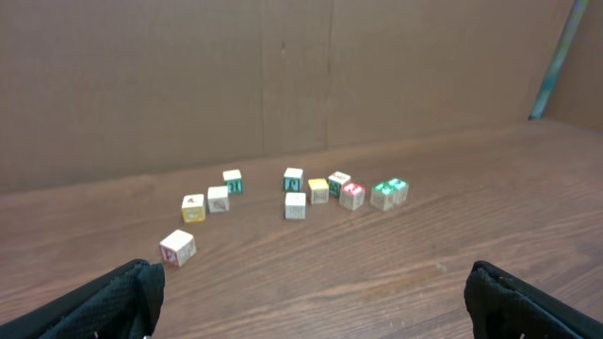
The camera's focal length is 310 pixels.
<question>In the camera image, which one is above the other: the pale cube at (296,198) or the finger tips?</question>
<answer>the pale cube at (296,198)</answer>
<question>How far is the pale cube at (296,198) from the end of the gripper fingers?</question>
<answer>approx. 37.7 centimetres</answer>
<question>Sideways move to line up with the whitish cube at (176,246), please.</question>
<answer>15.4 centimetres left</answer>
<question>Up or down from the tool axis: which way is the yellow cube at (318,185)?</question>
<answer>down</answer>
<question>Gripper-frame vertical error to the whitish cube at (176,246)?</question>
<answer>17.6 centimetres down</answer>
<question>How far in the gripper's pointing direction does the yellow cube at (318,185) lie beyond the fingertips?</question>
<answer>approx. 37.4 centimetres</answer>
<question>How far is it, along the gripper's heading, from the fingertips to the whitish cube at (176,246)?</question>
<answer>approx. 22.3 centimetres</answer>
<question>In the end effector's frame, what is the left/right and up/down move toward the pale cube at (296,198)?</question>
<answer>1.0 centimetres left, 17.4 centimetres down</answer>
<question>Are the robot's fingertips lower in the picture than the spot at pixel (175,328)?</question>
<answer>no</answer>
